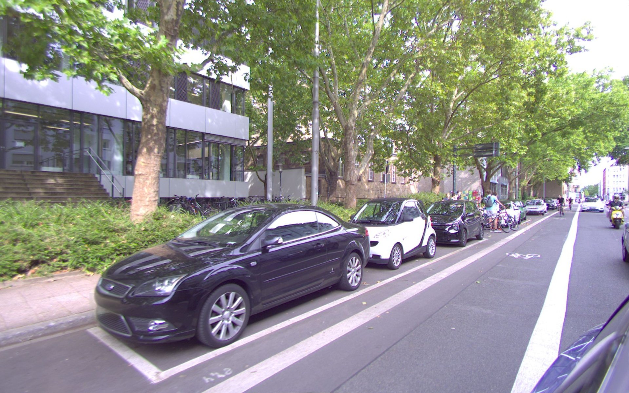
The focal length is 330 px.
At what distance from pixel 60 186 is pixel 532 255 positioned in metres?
15.2

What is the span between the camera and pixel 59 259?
18.7ft

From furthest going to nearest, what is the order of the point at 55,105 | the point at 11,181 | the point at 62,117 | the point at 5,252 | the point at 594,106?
the point at 594,106 > the point at 62,117 > the point at 55,105 > the point at 11,181 > the point at 5,252

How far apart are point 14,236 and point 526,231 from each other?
17.1 meters

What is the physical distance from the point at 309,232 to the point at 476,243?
28.1ft

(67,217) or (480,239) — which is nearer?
(67,217)

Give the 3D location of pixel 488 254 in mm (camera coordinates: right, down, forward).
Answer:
(4728, 1591, 8640)

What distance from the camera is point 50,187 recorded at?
11374 mm

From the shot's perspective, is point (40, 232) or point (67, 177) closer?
point (40, 232)

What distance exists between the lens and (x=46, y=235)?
5.75 m

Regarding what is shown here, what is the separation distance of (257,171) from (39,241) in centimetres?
3234

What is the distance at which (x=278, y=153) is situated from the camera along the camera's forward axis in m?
34.8

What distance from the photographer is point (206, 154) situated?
26.6m

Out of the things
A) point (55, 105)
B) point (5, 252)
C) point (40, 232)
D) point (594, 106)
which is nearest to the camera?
point (5, 252)

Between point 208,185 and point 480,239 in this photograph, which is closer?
point 480,239

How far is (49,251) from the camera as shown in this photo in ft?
18.0

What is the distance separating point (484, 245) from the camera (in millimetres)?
10457

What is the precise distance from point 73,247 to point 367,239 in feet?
17.2

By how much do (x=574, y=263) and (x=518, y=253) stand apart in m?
1.45

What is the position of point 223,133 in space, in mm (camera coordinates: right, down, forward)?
(-6173, -4043, 23105)

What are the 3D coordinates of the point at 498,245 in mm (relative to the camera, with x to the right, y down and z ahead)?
(6018, 1632, 10427)

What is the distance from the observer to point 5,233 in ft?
18.1

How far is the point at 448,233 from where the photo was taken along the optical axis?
1031cm
